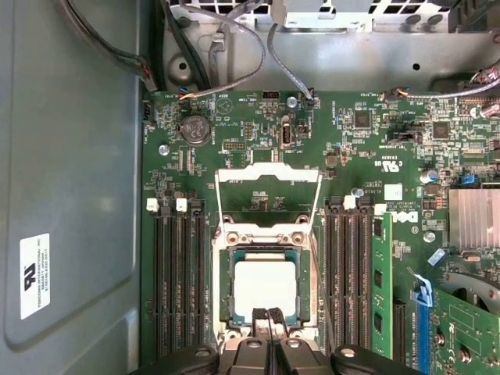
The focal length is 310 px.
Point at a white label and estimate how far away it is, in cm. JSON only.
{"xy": [35, 275], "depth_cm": 11.9}
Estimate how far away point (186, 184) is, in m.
0.227
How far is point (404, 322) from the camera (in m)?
0.214
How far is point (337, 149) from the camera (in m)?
0.226
